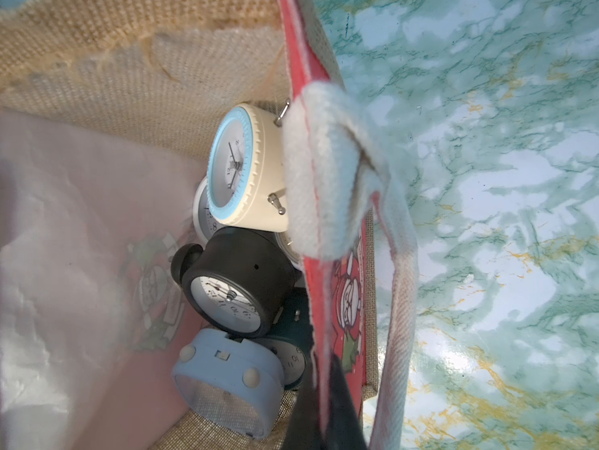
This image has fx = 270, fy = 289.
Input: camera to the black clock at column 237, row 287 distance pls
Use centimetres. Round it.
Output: About 21 centimetres.
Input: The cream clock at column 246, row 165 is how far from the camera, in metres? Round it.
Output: About 0.17 metres.
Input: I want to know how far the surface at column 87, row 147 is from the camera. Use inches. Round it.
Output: About 7 inches.
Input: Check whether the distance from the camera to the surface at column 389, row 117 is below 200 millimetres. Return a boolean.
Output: False
